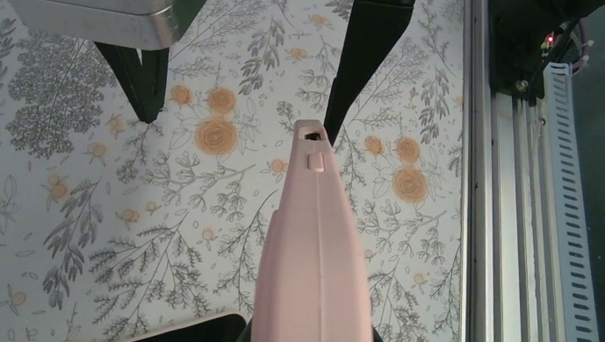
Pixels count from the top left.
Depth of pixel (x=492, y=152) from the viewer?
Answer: ~437 millimeters
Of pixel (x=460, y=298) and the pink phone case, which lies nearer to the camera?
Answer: The pink phone case
